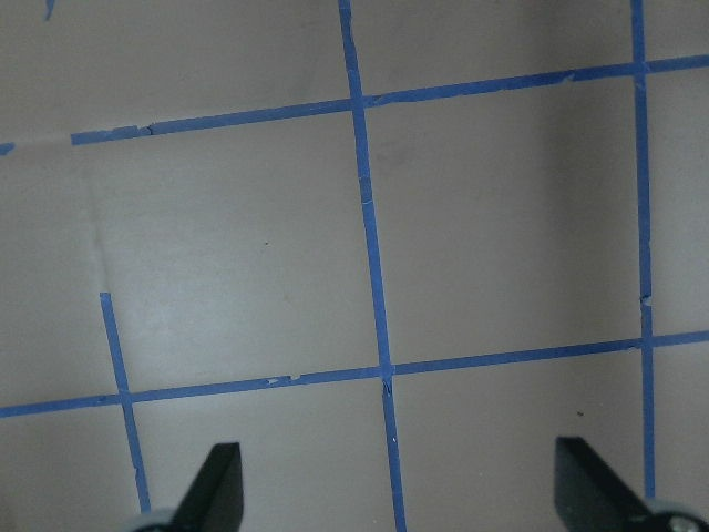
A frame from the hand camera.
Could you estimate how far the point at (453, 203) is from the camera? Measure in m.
0.448m.
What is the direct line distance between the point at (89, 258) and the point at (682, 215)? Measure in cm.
52.5cm.
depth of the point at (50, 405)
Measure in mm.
486mm.
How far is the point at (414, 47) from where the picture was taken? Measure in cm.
42.7cm.
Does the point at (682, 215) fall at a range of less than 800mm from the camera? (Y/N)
Y.
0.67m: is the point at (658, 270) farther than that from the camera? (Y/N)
N.
